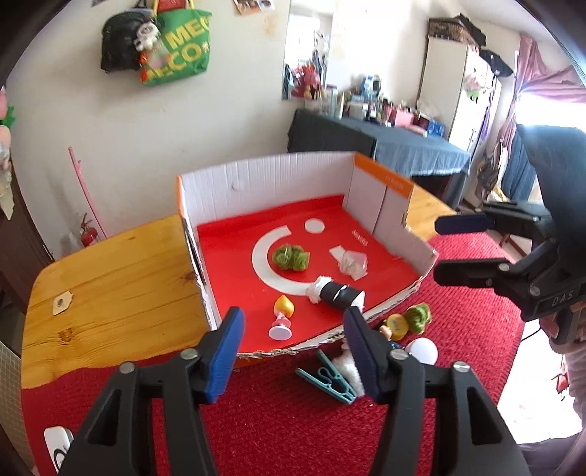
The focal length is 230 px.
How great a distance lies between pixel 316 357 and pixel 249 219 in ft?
0.736

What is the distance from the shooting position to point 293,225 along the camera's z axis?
361mm

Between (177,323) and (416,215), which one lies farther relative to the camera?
(416,215)

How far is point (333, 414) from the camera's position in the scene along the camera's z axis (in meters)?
0.167

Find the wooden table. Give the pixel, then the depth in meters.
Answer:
(110,278), 0.261 meters

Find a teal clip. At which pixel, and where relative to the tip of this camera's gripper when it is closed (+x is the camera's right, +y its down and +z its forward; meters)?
(325, 375), offset (0.034, 0.088, 0.062)

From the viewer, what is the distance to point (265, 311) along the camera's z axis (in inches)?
9.74

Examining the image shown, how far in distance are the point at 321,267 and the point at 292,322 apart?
3.62 inches

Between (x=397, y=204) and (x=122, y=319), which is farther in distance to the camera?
(x=397, y=204)

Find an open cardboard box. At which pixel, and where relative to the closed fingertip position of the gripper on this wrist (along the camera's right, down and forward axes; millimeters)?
(263, 175), offset (-40, -141, 181)

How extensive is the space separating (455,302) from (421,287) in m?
0.065

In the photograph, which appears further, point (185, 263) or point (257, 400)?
point (185, 263)

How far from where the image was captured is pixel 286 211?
1.197 ft

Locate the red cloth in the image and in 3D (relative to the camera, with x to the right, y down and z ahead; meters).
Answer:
[293, 421], at (0.002, 0.157, 0.161)

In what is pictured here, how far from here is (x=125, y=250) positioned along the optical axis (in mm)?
305

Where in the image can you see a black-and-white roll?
[338, 292]

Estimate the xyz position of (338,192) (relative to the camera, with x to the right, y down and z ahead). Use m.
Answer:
(0.084, -0.102, 0.387)

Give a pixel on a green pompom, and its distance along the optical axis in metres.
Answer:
(288, 257), 0.284 metres

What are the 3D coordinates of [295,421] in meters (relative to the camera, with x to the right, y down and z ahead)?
(0.003, 0.158, 0.161)

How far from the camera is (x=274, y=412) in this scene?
16.6 cm

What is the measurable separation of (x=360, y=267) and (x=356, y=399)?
167 mm

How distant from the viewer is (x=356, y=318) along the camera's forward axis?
3.91 inches

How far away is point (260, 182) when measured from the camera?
316 millimetres
